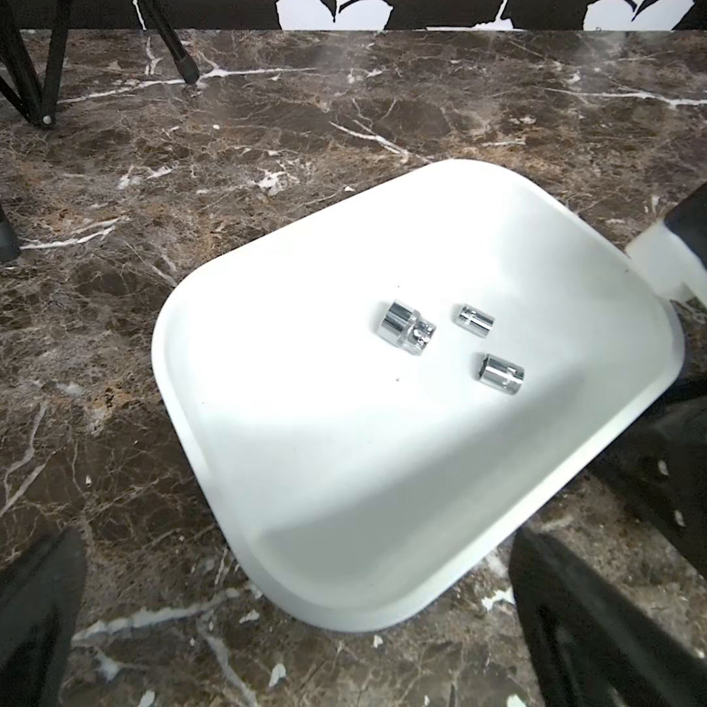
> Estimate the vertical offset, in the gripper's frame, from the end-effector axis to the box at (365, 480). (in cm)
down: 9
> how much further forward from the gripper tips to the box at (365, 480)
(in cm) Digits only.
10
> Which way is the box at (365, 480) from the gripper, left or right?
right
